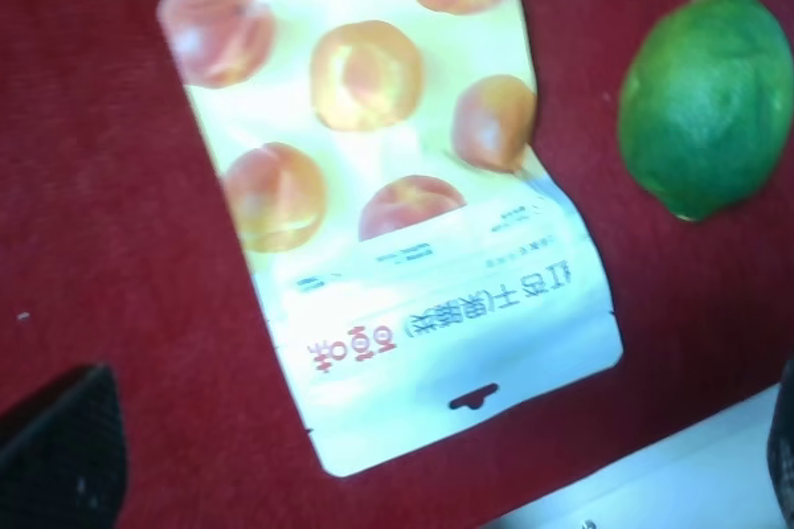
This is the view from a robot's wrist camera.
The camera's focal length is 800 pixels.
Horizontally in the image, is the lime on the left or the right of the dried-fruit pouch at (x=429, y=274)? Right
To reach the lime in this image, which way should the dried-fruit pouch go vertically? Up
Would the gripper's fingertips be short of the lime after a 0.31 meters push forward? No
